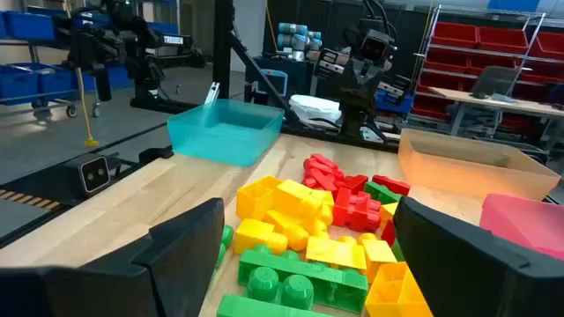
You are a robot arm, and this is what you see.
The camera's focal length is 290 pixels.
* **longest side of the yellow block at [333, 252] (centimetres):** 6.2
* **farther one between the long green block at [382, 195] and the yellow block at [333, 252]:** long green block
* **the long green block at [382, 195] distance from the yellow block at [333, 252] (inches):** 6.9
